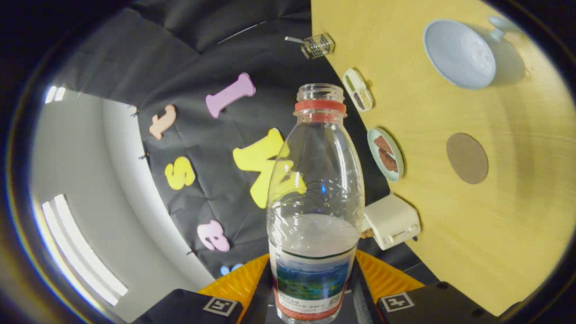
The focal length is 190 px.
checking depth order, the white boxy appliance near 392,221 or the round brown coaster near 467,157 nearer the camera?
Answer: round brown coaster
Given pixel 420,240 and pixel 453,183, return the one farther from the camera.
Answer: pixel 420,240
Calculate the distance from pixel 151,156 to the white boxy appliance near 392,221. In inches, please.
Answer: 53.8
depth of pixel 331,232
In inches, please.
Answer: 3.4
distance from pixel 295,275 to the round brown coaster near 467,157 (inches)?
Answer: 11.3
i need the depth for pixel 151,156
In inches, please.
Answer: 40.7
